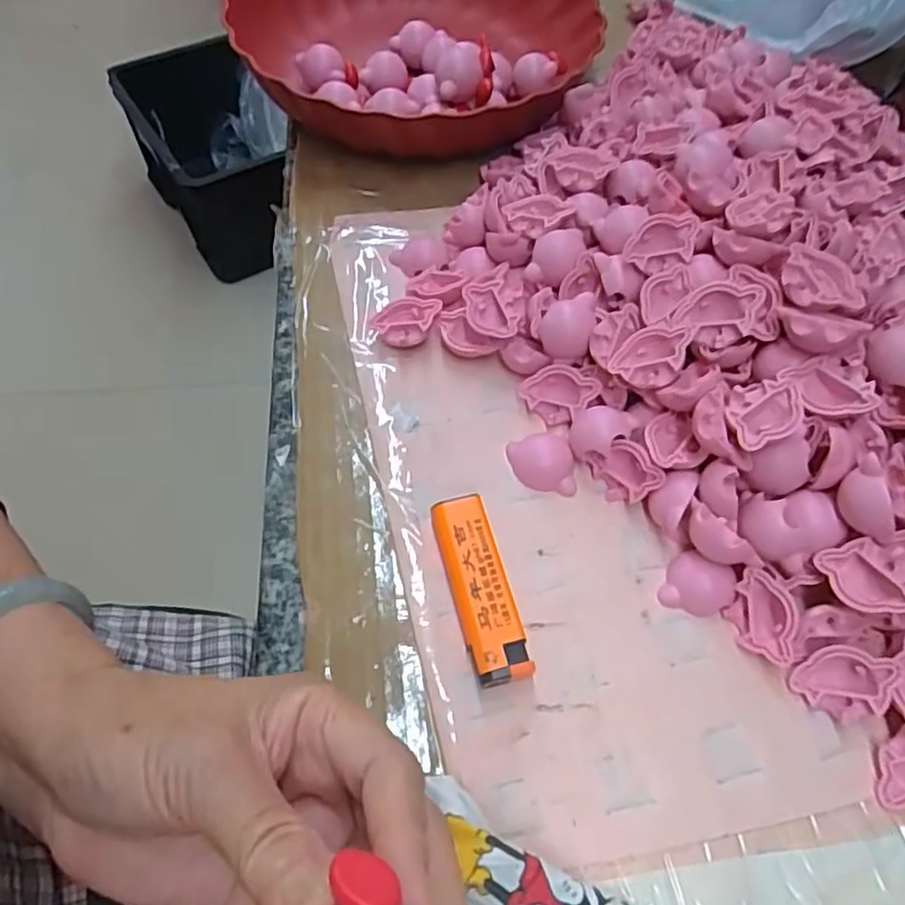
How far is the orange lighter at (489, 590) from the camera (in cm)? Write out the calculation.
Opposite edges: (455, 498), (507, 681)
Real size ≈ 8.1 cm
Apparent size = √((507 - 455)² + (681 - 498)²) = 190 px
Focal length ≈ 680 px
Distance = focal length · real size / apparent size = 680 · 8.1 / 190 = 29.0 cm
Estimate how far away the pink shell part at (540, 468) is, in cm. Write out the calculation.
Opposite edges: (508, 462), (574, 462)
Real size ≈ 3.2 cm
Apparent size = 574 - 508 = 66 px
Distance = focal length · real size / apparent size = 680 · 3.2 / 66 = 33.0 cm
